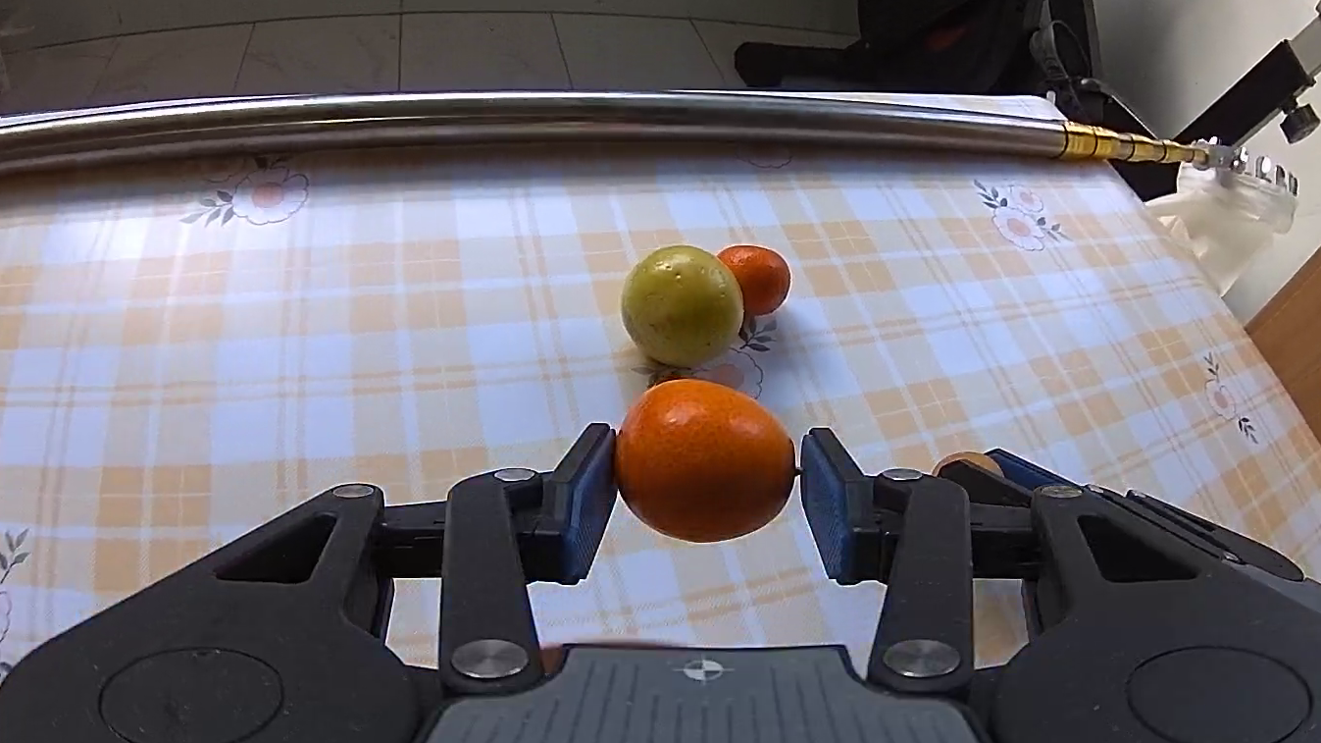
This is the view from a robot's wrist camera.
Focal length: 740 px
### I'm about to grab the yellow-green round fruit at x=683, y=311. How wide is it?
Around 47 millimetres

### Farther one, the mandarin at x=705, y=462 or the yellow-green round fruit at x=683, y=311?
The yellow-green round fruit

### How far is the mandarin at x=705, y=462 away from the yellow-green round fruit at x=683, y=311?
Around 150 millimetres

